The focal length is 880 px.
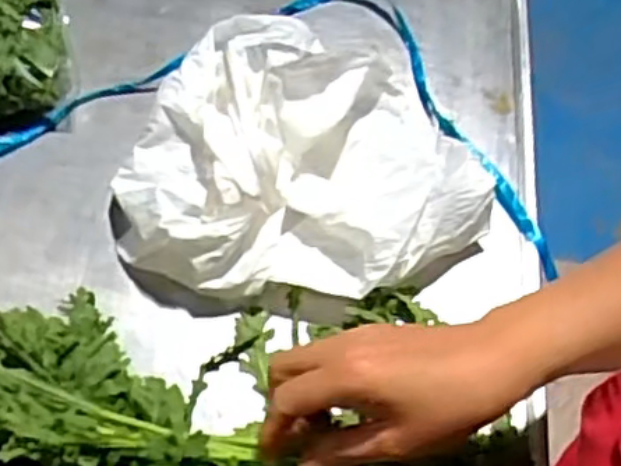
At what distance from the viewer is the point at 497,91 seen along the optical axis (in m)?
0.67

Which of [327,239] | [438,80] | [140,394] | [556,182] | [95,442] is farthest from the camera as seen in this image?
[556,182]

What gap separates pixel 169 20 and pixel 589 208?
3.758 ft

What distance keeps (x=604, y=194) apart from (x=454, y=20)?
1057mm

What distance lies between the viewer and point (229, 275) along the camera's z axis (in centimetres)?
56.4

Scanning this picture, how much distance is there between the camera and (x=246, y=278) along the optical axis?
1.853ft

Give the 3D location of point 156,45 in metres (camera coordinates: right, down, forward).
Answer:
(-0.119, -0.146, 0.689)

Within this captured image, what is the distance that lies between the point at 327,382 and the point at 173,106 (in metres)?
0.26

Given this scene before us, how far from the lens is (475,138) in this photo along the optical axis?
2.124 feet

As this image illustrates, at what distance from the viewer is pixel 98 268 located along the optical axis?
1.940 feet

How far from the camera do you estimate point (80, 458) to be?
456 millimetres

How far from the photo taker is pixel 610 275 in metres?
0.44

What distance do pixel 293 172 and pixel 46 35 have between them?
0.695 feet

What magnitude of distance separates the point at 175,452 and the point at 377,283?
162mm

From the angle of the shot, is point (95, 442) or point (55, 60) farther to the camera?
point (55, 60)

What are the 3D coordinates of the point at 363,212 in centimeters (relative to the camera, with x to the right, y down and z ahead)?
(3.4, -1.3, 55.9)

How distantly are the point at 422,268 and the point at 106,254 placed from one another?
21.2 cm

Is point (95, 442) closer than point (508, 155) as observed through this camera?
Yes

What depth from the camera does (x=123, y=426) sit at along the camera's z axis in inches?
19.43

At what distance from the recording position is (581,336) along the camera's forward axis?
42.3 cm

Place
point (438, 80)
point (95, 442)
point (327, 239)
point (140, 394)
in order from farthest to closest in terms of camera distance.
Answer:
1. point (438, 80)
2. point (327, 239)
3. point (140, 394)
4. point (95, 442)

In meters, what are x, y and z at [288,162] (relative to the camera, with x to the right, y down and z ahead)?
(-0.015, -0.046, 0.581)

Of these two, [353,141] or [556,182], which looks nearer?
[353,141]
